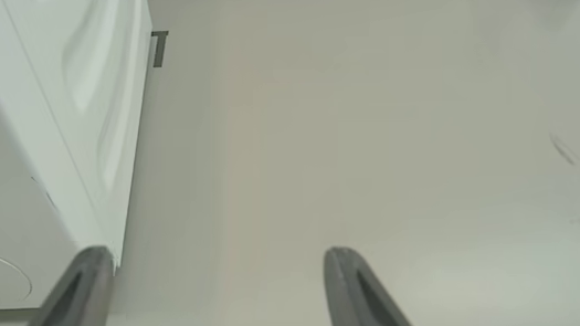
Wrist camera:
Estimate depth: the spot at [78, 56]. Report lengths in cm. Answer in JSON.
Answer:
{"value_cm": 40.8}
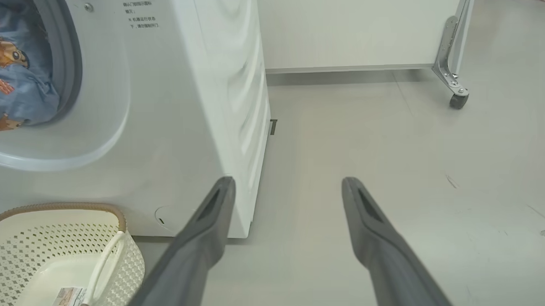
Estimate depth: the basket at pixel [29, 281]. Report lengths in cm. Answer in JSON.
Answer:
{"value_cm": 51.6}
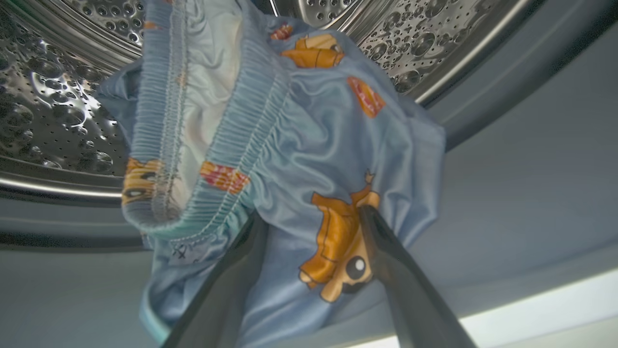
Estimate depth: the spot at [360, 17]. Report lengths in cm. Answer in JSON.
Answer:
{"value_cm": 30.2}
